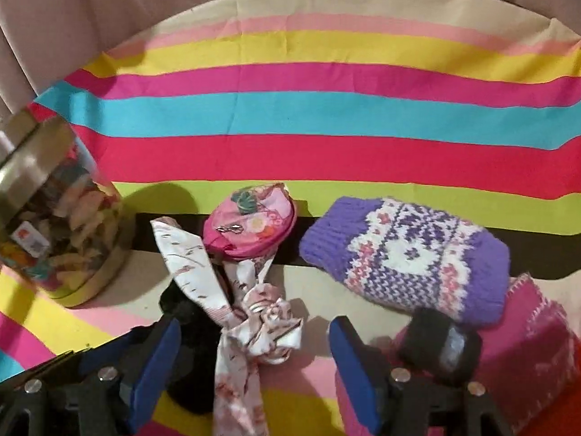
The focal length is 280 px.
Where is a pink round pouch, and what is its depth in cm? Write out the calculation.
Location: (252, 224)
Opposite edges: (202, 229), (296, 218)
Span in pixels = √((296 − 202)² + (229 − 218)²) = 95 px
True span ≈ 7.2 cm
Depth = focal length × true span ÷ span in pixels = 280 × 7.2 ÷ 95 = 21.2 cm
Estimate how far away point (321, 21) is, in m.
0.250
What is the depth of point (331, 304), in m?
0.167
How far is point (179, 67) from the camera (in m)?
0.325
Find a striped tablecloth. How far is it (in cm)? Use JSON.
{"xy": [297, 113], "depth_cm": 28.4}
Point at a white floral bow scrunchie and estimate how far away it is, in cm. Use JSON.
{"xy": [252, 325], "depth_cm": 13.6}
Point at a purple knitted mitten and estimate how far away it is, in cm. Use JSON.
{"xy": [405, 258], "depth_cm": 13.1}
